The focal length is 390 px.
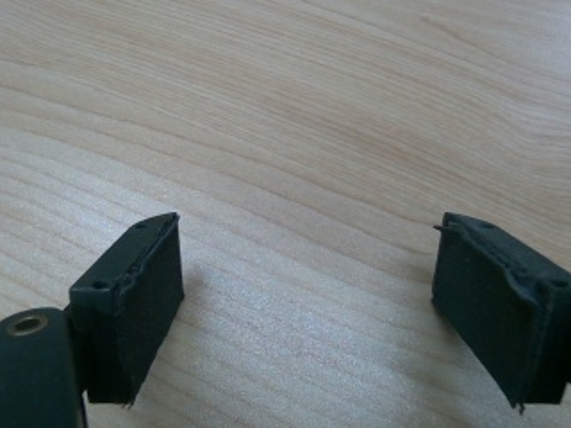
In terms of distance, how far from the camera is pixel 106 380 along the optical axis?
0.210 feet

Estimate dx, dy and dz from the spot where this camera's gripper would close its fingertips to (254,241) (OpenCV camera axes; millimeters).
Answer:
(-15, 2, 0)

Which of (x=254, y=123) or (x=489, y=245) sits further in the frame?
(x=254, y=123)

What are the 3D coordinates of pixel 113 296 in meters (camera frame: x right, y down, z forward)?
(-0.027, 0.013, 0.061)

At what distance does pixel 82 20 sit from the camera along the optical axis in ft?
0.53

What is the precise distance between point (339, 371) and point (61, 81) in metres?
0.14

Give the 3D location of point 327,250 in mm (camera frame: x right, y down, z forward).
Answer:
(12, 10, 112)

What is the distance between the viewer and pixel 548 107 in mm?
139

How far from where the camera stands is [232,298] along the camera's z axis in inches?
4.11

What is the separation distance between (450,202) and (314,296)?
0.05 meters

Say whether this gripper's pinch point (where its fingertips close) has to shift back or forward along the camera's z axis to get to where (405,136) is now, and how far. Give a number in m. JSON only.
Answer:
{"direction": "forward", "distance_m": 0.020}

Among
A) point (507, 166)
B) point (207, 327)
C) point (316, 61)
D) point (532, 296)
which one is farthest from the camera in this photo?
point (316, 61)

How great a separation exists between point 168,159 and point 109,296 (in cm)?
7.3

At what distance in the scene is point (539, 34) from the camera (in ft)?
0.52

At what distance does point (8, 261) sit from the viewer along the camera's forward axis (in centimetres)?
10.7

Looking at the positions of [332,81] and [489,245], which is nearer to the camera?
[489,245]

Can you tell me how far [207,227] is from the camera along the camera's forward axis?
0.11m

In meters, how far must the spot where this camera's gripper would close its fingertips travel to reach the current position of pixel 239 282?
0.02

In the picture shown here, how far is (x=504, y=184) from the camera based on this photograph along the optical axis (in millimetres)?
123

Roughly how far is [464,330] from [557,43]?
14.1 centimetres

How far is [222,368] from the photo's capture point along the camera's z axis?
0.10m

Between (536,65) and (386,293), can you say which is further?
(536,65)

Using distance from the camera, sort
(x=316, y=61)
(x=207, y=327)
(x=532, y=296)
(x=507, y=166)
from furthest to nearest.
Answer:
(x=316, y=61) → (x=507, y=166) → (x=207, y=327) → (x=532, y=296)

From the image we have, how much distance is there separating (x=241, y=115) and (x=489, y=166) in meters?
0.08

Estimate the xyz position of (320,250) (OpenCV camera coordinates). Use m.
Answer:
(0.010, 0.010, 0.112)

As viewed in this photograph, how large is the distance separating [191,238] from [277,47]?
0.287ft

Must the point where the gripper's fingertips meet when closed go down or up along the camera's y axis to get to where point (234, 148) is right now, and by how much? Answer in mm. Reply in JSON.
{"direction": "up", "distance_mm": 28}
